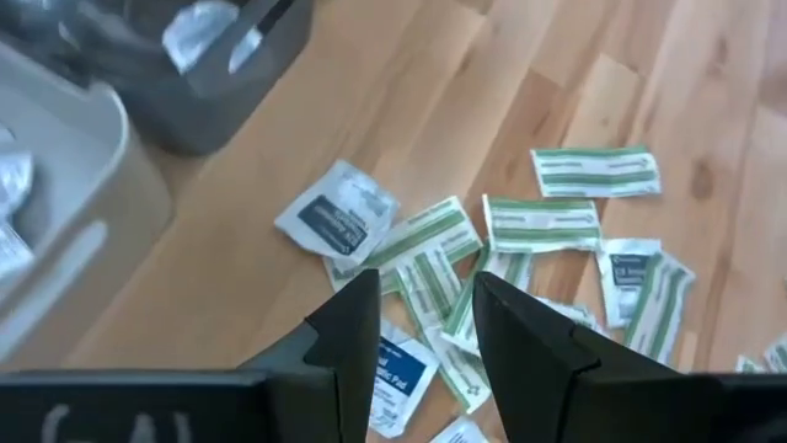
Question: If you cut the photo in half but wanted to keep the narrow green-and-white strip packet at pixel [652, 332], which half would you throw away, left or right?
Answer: Left

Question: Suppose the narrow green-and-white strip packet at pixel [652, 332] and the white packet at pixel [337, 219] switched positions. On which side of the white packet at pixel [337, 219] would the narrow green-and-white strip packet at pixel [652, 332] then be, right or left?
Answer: Left

